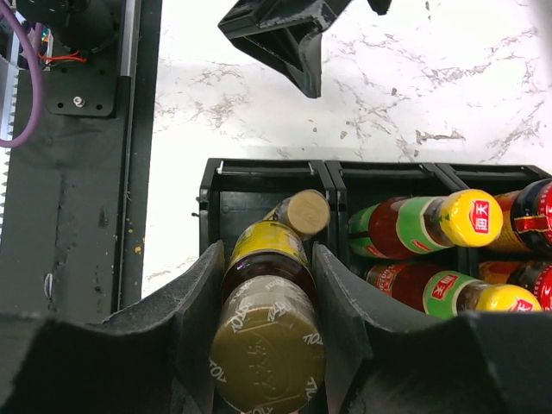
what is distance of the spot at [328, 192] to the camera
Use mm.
303 mm
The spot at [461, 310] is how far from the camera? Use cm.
21.2 cm
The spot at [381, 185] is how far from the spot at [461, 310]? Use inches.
7.0 in
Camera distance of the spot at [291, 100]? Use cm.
39.3 cm
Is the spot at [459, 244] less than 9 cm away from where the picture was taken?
no
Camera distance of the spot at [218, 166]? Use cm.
33.0 cm
